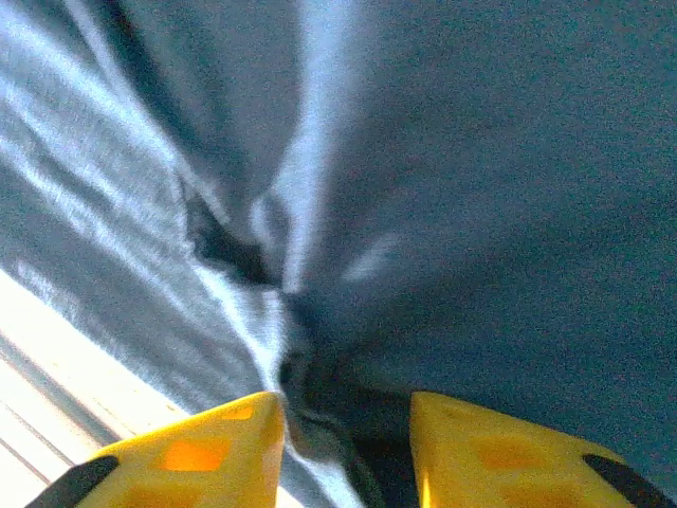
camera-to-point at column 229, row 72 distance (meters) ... 0.125
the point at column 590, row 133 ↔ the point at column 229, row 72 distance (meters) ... 0.101
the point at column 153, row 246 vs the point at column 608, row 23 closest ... point at column 608, row 23
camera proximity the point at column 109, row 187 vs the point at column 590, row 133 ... point at column 590, row 133
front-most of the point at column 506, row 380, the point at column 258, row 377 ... point at column 506, row 380
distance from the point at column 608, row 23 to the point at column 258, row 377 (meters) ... 0.152
